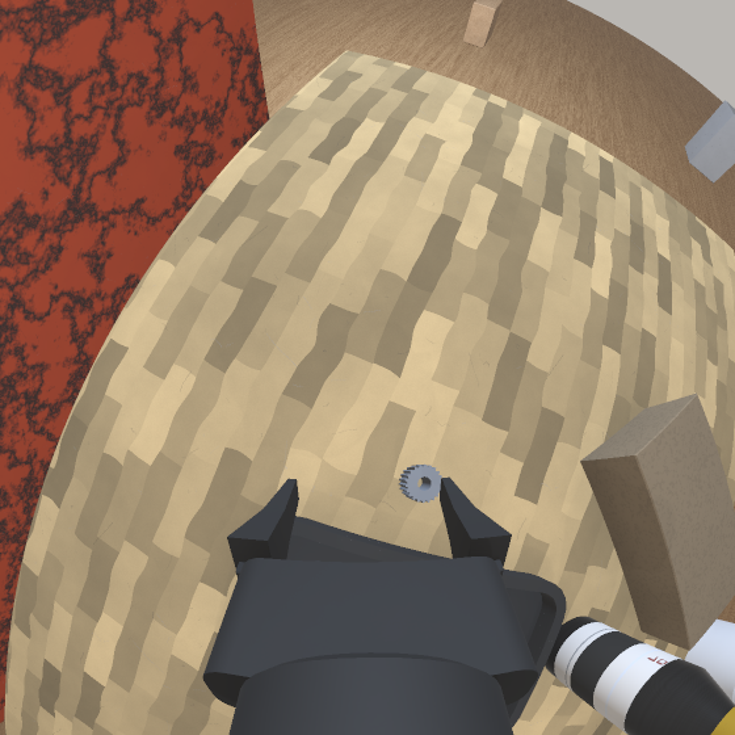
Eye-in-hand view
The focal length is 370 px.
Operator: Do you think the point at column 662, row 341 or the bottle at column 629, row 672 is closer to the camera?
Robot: The bottle at column 629, row 672.
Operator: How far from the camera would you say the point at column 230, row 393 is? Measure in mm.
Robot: About 211mm.
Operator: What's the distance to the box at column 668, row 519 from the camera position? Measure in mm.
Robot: About 151mm.
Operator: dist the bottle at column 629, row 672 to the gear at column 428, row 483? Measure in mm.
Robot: About 155mm.
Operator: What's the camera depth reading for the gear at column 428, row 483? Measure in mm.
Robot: About 189mm.
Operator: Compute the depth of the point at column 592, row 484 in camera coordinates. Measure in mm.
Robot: About 206mm.
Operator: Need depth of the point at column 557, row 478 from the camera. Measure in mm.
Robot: About 209mm.
